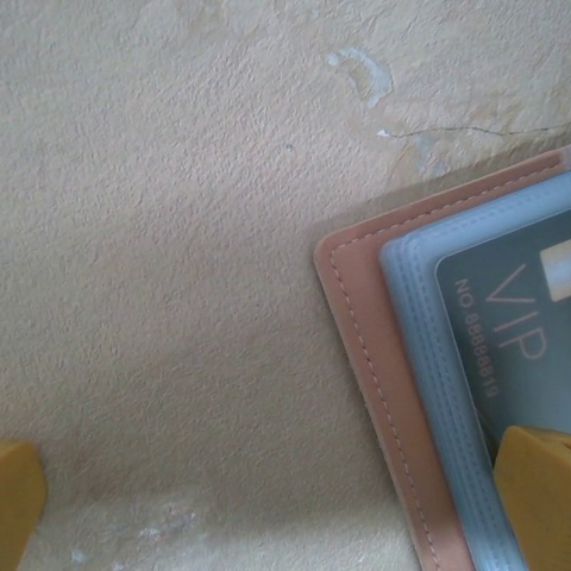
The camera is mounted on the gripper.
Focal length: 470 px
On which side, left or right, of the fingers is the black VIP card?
right
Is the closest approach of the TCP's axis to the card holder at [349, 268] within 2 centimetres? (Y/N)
N
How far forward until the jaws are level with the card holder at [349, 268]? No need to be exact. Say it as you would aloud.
two centimetres
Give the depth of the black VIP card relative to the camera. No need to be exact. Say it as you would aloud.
nine centimetres
